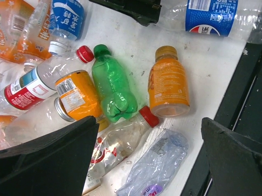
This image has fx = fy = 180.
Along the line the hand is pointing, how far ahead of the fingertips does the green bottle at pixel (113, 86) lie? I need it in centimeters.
Around 12.6 centimeters to go.

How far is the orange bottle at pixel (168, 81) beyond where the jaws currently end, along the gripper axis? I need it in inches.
4.3 inches along the approach axis.

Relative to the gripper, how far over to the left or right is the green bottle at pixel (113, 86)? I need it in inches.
It's 2.5 inches left.

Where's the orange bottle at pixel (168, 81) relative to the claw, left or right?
Going by the photo, right.

